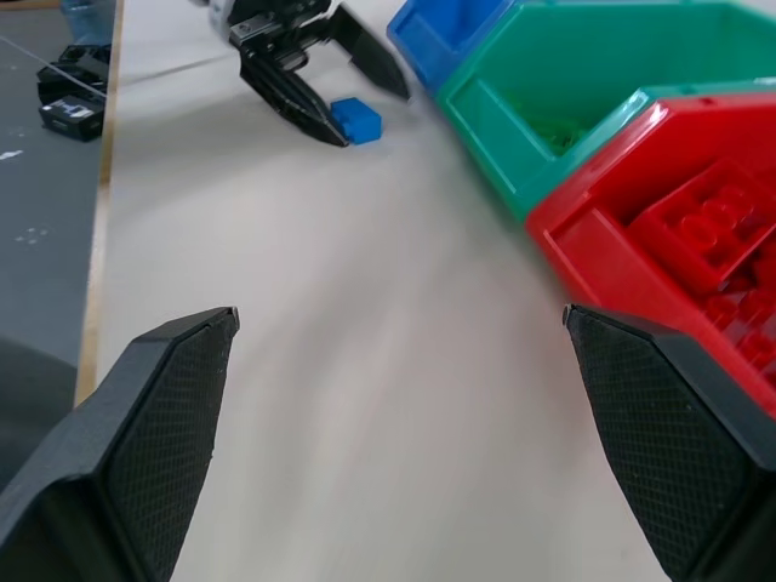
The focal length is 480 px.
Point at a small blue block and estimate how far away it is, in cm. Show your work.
Location: (361, 121)
Opposite edges: (346, 100), (372, 141)
Size in pixels = sqrt((372 - 346)**2 + (141 - 100)**2) = 49 px
Physical size ~ 3.0 cm
Distance = focal length * physical size / size in pixels = 480 * 3.0 / 49 = 29.4 cm
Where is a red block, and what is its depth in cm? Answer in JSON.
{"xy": [658, 233], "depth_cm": 16.6}
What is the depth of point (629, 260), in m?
0.168
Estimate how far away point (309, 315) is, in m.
0.198
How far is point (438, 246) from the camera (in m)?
0.231
